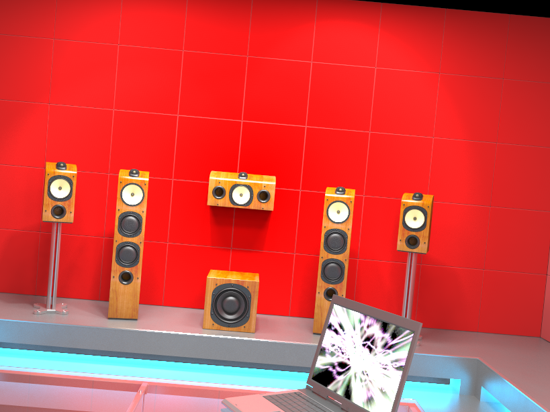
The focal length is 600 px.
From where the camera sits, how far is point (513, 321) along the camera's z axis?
477 centimetres

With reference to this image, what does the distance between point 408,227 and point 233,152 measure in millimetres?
1453

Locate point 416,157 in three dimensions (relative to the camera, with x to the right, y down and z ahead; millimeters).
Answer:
(1106, -381, 4688)

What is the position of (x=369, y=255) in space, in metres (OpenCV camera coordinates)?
(0.74, 0.39, 4.70)

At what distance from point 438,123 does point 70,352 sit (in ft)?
10.5

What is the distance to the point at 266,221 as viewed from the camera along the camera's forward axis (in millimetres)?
4662

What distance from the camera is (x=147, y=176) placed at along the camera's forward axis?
4108 mm

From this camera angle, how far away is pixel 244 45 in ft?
15.1

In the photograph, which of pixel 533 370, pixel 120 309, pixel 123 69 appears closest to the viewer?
pixel 533 370

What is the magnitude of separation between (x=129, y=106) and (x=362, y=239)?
2.10 meters

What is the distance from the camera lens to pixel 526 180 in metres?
4.73

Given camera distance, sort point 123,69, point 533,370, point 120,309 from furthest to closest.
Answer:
1. point 123,69
2. point 120,309
3. point 533,370

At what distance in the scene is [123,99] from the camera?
4.59m

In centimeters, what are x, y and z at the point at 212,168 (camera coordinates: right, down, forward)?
(-49, -30, 463)

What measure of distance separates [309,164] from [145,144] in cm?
128

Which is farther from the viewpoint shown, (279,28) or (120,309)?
(279,28)

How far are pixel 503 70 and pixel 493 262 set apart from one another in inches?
59.1

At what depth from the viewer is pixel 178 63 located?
15.1ft

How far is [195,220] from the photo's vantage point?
4.64 metres

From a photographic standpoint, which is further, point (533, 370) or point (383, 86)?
point (383, 86)

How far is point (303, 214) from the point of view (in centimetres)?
467

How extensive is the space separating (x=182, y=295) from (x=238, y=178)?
3.44 ft

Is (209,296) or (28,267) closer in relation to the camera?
(209,296)
